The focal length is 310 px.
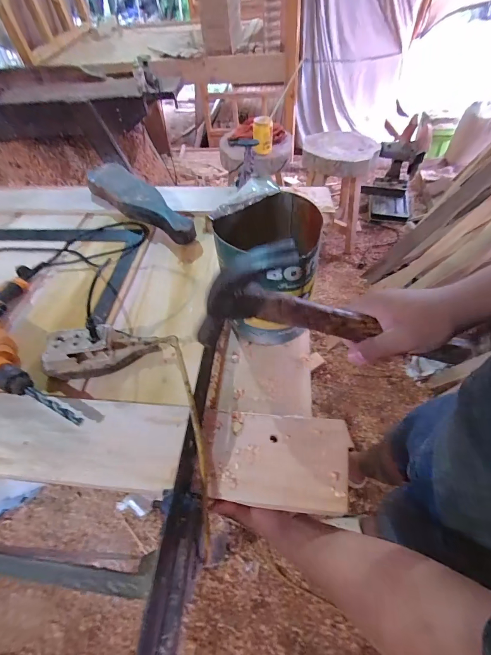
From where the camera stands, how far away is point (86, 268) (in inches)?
28.50

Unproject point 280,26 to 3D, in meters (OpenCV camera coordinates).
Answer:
(0.229, -1.964, 1.995)

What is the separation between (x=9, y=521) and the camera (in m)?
1.109

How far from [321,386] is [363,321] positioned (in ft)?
3.644

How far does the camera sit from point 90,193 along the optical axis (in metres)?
0.889

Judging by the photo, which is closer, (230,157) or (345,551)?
(345,551)

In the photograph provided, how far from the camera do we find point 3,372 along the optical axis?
0.495 m

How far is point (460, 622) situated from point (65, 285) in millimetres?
819

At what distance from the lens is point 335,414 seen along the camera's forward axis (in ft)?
4.337

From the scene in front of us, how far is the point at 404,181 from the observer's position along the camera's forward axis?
2.149 meters

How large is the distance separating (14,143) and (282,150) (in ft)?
6.120

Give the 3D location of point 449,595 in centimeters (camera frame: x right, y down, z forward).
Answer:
(18.5, 24.3, 27.7)

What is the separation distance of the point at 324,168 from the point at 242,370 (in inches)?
53.76

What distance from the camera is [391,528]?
21.64 inches

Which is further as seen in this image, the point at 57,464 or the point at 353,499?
the point at 353,499

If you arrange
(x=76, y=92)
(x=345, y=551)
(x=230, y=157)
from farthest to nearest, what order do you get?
1. (x=76, y=92)
2. (x=230, y=157)
3. (x=345, y=551)

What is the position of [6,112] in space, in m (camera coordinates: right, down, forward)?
(-1.522, -1.362, 1.938)

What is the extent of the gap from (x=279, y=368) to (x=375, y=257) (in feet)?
5.222

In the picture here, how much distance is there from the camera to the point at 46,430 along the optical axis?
477 millimetres

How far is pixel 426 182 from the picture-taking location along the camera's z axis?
212.0 cm

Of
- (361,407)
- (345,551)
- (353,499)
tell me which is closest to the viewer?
(345,551)

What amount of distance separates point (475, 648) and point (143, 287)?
685 mm
